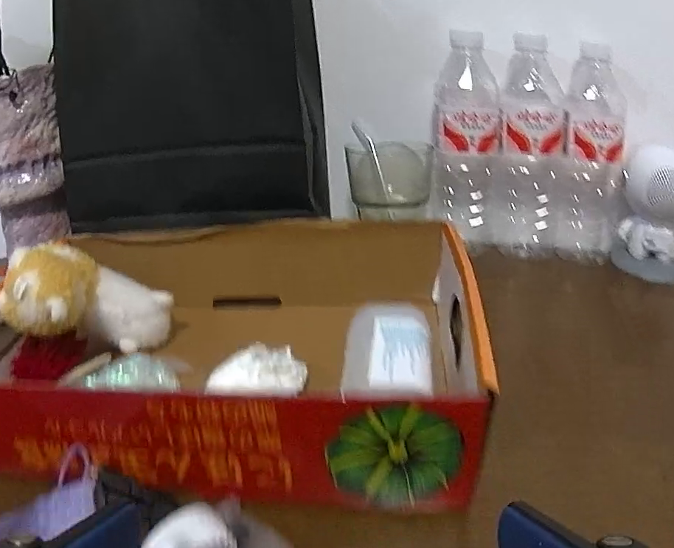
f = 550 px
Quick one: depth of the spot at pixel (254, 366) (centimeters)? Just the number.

29.6

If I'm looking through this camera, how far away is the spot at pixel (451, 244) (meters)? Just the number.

0.373

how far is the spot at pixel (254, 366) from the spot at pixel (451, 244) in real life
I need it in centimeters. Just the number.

16.3

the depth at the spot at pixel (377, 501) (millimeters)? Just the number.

233

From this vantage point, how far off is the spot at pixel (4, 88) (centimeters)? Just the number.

47.0

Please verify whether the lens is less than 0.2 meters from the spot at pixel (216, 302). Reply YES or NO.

NO

